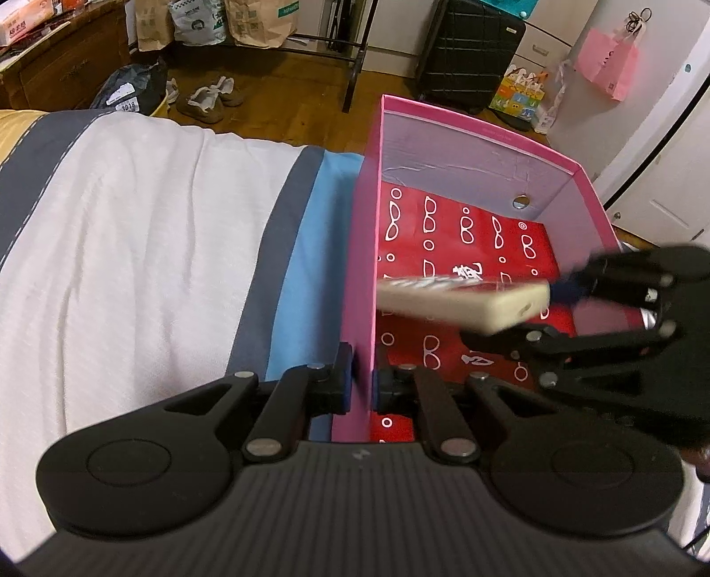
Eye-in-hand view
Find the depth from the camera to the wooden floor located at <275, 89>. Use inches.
43.5
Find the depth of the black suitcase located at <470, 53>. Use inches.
41.2
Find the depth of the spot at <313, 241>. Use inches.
10.8
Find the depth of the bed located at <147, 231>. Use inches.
9.7
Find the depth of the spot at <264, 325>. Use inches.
9.1
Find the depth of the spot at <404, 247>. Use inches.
10.5
